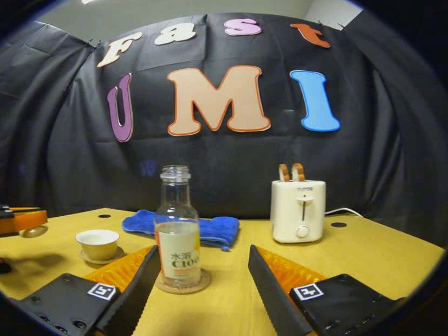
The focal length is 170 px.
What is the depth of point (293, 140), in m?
0.546
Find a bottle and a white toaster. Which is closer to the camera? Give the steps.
Bottle: pixel (178, 230), depth: about 20.3 cm
White toaster: pixel (298, 211), depth: about 34.7 cm
Comparison: 20.3 < 34.7
Closer: bottle
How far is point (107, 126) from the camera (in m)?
0.690
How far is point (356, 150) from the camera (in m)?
0.484
